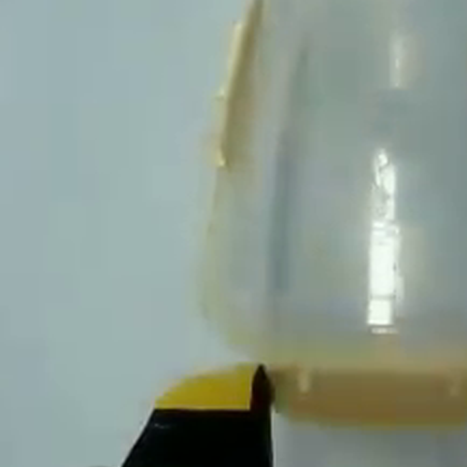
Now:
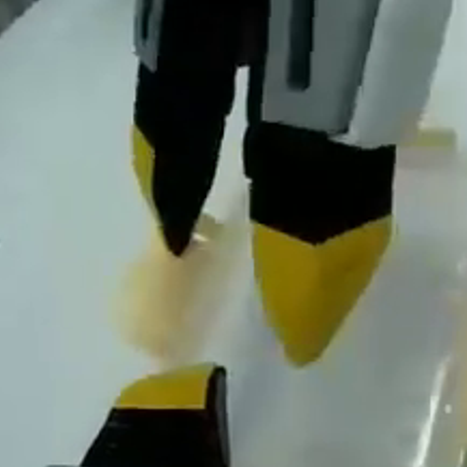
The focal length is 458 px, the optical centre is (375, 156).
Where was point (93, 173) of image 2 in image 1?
[58, 45]
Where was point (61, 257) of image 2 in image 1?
[43, 134]
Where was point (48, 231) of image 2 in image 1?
[20, 115]
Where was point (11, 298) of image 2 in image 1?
out of view
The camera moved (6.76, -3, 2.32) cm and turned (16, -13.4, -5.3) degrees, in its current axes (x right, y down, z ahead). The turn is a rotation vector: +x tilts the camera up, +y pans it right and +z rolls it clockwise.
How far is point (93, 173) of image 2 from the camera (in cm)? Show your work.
Match in image 1: (58, 45)
Lens distortion: too large to triangulate
Depth ~ 33.2 cm
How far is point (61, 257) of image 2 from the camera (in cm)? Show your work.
Match in image 1: (43, 134)
Lens distortion: too large to triangulate
Depth ~ 27.6 cm
